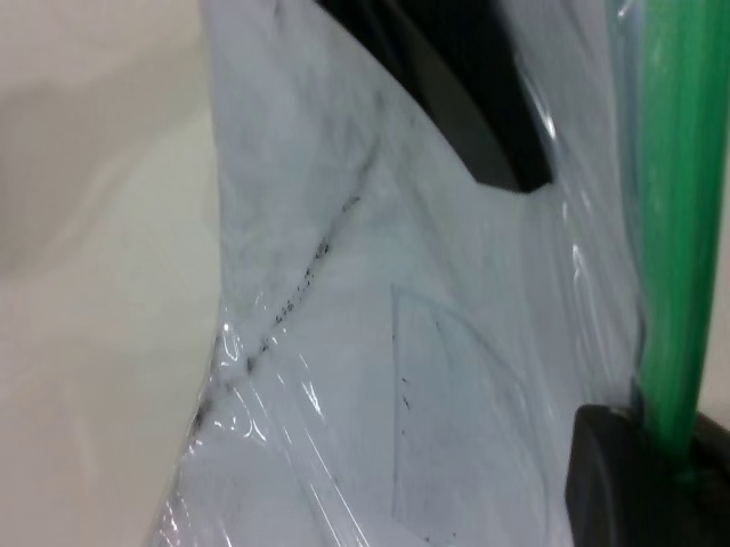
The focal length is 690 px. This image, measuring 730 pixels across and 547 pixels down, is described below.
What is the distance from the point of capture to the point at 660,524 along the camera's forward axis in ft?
0.30

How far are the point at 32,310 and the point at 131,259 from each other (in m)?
0.06

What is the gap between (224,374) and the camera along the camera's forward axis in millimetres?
318

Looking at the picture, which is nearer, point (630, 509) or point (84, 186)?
point (630, 509)

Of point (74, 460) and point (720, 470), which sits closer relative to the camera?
point (720, 470)

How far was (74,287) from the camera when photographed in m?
0.36

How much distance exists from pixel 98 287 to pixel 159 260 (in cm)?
3.6

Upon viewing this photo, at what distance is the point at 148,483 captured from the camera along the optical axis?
1.045ft

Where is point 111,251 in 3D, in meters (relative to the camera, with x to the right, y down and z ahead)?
(-0.125, -0.014, 0.353)

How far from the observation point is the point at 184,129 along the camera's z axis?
354mm

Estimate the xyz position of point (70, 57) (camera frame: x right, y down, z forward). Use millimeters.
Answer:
(-160, -124, 390)

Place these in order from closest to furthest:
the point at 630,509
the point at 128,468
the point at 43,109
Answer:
the point at 630,509
the point at 128,468
the point at 43,109

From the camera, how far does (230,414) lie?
31.3cm

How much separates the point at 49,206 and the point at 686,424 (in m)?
0.34

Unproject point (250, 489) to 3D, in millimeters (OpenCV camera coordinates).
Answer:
(-47, 91, 303)

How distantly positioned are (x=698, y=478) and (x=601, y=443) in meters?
0.02

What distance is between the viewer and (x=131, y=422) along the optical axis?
0.33m

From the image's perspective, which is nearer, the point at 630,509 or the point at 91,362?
the point at 630,509

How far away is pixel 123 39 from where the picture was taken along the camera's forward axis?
1.243ft

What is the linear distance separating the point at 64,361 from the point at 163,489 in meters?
0.09

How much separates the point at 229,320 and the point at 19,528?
144mm

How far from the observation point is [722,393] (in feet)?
0.82

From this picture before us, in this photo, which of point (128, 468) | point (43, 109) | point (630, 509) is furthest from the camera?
point (43, 109)
